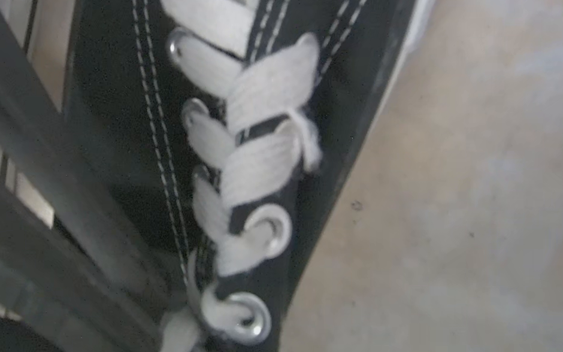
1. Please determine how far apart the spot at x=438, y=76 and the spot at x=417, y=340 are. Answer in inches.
2.6 inches
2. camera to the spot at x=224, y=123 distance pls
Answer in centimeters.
8.2 centimeters
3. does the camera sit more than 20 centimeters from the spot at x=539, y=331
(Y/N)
N
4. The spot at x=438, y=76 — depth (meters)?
0.118 meters
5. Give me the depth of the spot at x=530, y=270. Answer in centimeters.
12.3 centimeters
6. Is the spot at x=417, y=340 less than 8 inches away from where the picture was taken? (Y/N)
Y
